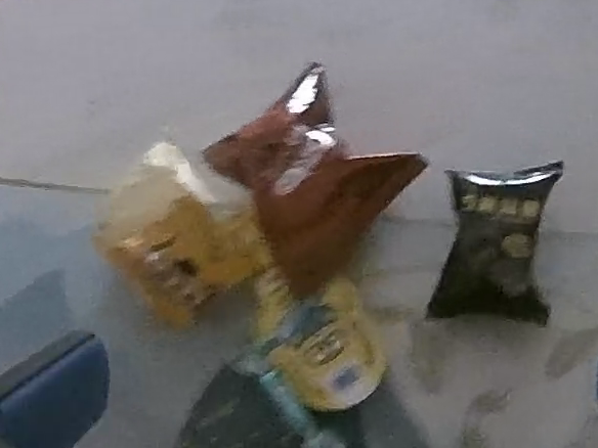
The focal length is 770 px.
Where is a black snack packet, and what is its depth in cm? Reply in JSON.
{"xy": [501, 208], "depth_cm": 34.3}
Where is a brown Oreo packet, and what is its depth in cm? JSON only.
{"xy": [318, 198], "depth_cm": 35.5}
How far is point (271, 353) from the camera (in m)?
0.353
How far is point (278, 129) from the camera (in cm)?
36.3
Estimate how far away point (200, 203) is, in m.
0.363
